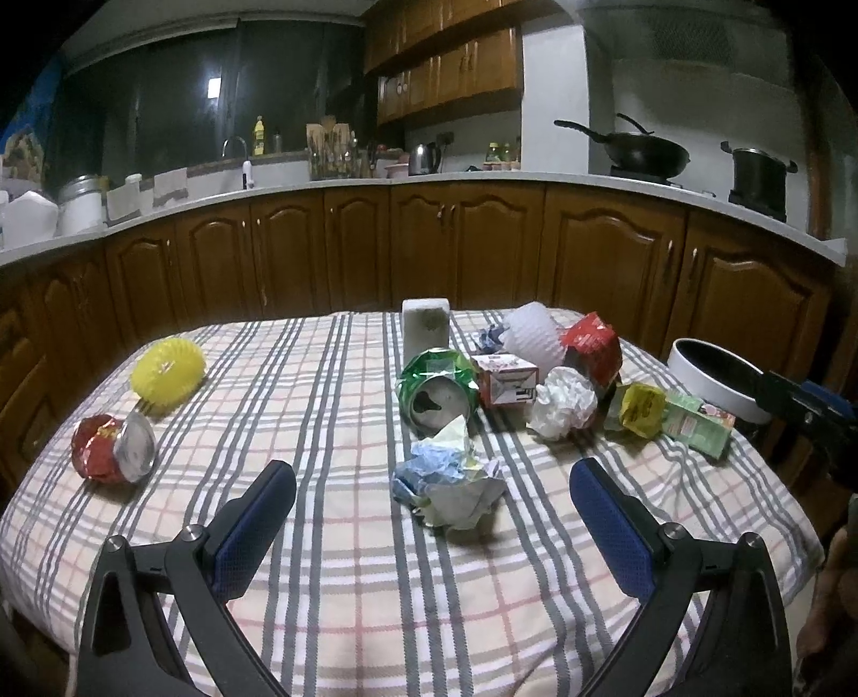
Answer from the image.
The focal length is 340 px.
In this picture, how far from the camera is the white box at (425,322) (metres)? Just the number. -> 0.345
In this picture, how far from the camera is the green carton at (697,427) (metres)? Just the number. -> 0.271
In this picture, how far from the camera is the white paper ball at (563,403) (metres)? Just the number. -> 0.287
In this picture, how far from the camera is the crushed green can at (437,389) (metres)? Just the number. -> 0.307
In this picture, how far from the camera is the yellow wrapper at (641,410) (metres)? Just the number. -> 0.288
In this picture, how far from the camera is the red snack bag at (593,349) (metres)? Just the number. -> 0.298
